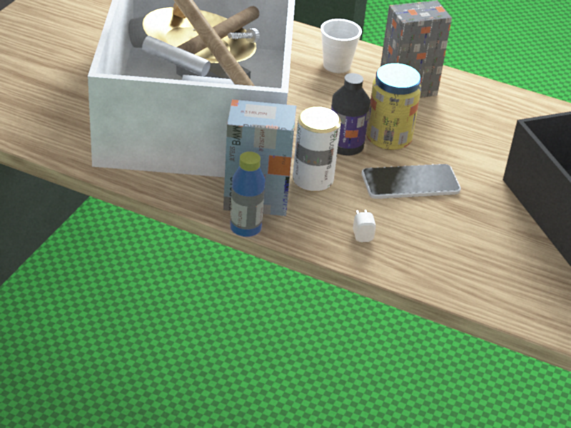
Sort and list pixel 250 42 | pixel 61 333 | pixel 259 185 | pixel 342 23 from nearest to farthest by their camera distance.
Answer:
pixel 259 185, pixel 250 42, pixel 342 23, pixel 61 333

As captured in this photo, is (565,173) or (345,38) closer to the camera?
(565,173)

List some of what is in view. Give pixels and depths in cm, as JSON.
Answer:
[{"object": "cup", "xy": [339, 44], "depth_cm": 202.8}, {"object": "box", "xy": [265, 140], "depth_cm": 166.5}]

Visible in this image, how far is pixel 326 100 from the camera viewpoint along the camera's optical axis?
6.584 feet

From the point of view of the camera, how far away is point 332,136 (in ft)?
5.708

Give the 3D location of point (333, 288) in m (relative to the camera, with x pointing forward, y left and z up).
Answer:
(2.569, -0.108, -0.168)

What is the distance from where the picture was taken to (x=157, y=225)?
8.842 ft

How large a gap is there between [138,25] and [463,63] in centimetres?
156.1

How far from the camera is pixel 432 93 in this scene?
6.675ft

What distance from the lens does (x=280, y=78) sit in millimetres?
2046

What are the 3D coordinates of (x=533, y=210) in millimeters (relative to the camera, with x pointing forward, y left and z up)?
(1786, -388, 5)

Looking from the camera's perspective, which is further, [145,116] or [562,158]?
[562,158]

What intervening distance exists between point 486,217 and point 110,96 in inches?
24.00

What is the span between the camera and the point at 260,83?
2027mm

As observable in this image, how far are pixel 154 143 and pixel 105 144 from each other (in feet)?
0.252

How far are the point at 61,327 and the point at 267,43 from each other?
0.775 meters

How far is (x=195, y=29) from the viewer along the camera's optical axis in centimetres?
182.2

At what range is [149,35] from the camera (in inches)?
73.61
